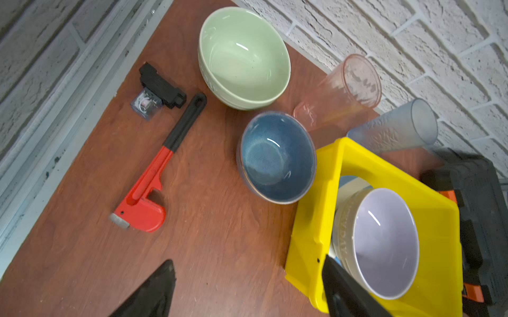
<question>How far does the blue bowl at column 276, row 151 sit to either side of the jaws (m)? Format: JSON Positive means left.</question>
<answer>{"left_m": -0.056}</answer>
<question>Where does the pale green bowl at column 242, row 54 sit laterally compared with the fingertips (m)? Format: JSON Use signs: + is left.</question>
<answer>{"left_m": 0.010}</answer>
<question>Project the fingertip-to-pale green bowl at column 242, row 54 vector onto the approach axis: how long is it (m)? Format: JSON</question>
<answer>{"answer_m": 0.348}</answer>
<question>What's the approach-axis offset to the blue bowl at column 276, row 151 from the fingertips (m)? Format: JSON</question>
<answer>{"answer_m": 0.264}</answer>
